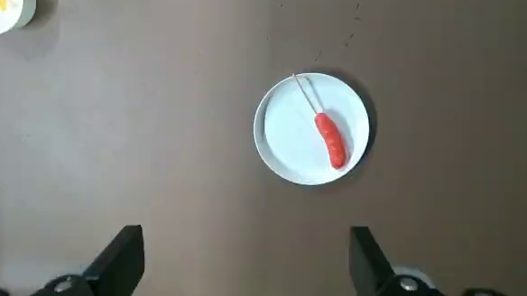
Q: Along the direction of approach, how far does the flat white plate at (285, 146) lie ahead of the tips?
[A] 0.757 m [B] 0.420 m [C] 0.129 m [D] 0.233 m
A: B
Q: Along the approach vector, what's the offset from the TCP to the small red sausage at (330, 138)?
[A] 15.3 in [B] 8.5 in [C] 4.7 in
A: A
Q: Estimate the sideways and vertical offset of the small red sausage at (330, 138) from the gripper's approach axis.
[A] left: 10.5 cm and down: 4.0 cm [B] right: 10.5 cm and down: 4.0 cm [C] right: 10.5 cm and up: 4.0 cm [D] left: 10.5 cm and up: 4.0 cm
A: B
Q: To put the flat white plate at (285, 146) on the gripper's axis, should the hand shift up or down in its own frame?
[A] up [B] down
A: B
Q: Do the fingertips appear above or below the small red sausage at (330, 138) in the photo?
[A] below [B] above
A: A
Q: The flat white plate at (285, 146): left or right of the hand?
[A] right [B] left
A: A
